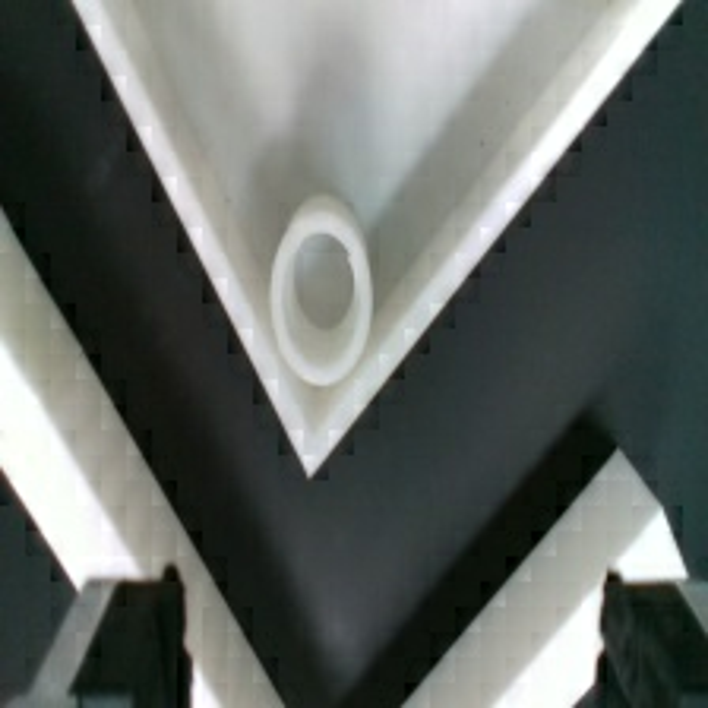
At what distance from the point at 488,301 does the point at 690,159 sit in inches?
3.10

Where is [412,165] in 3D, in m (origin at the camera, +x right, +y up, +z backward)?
(0.019, 0.037, -0.178)

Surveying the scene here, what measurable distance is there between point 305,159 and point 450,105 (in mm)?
52

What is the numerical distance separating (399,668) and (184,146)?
0.474 feet

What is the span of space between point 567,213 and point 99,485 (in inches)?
6.82

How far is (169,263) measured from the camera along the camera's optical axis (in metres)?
0.178

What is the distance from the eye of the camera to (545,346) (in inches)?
7.61

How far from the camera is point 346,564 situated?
20.6cm

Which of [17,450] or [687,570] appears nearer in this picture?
[17,450]

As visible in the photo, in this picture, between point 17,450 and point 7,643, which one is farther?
point 7,643

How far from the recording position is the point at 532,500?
203 mm

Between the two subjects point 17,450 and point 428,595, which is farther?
point 428,595

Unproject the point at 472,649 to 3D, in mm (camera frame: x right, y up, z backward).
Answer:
(46, -68, -202)

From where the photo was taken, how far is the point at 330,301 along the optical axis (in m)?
0.176

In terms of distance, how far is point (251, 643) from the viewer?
0.677ft

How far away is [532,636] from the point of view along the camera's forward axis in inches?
7.40

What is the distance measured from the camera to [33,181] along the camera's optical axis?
17.1 cm

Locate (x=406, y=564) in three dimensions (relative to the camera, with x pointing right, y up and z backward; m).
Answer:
(0.019, -0.050, -0.206)

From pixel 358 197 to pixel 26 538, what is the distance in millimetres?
149

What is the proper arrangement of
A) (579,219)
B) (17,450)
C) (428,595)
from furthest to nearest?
(428,595) > (579,219) > (17,450)

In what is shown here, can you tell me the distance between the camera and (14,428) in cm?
16.0

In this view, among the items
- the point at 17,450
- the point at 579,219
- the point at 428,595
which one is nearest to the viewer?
the point at 17,450

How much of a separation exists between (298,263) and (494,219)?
0.214 ft
